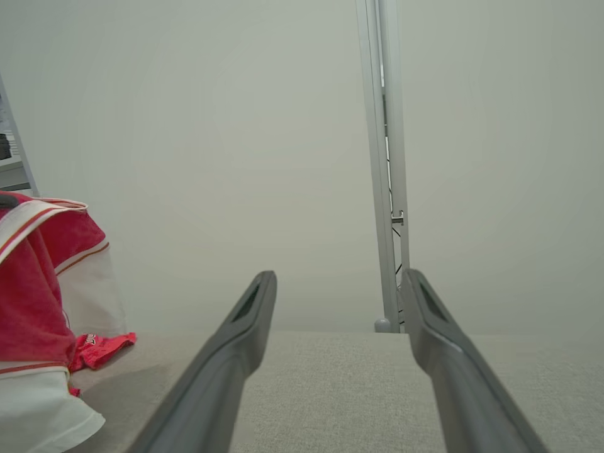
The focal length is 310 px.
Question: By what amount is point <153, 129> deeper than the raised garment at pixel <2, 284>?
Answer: Around 53.2 cm deeper.

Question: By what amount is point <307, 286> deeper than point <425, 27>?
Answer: Around 18.2 cm deeper.

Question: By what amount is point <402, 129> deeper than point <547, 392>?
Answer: Around 35.4 cm deeper.

